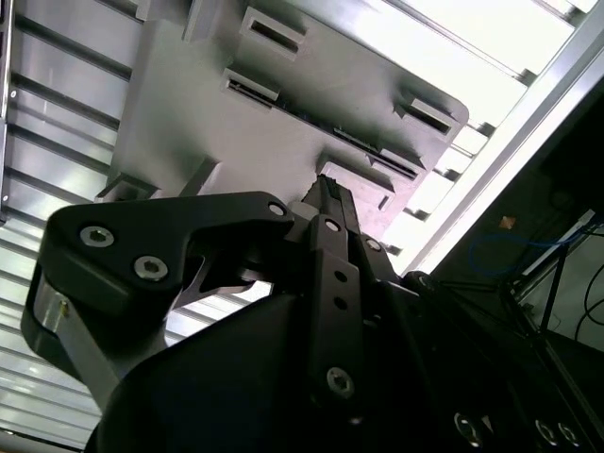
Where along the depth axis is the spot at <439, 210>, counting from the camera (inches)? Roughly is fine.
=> 12 inches
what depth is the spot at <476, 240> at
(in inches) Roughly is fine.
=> 49 inches
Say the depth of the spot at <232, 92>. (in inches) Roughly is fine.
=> 9 inches
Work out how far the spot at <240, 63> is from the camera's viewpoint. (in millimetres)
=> 241 millimetres
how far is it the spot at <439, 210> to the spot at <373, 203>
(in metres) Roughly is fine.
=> 0.06 metres
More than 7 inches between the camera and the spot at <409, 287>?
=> no
